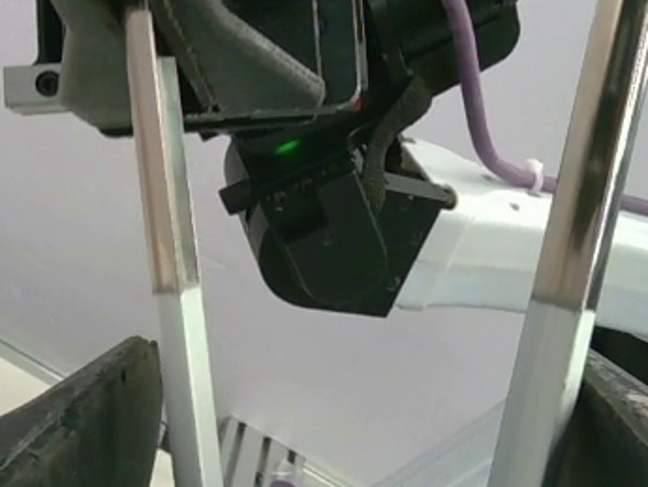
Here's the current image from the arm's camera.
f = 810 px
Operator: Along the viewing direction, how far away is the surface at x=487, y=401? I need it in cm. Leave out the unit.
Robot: 79.9
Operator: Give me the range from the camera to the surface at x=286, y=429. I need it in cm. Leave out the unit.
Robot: 82.0
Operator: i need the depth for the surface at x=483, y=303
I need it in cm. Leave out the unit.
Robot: 35.0
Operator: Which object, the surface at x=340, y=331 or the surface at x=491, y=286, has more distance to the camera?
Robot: surface at x=340, y=331
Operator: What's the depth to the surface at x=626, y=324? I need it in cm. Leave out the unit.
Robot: 38.6
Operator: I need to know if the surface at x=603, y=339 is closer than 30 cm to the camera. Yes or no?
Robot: No.
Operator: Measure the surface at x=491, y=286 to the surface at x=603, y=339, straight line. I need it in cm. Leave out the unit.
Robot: 11.5
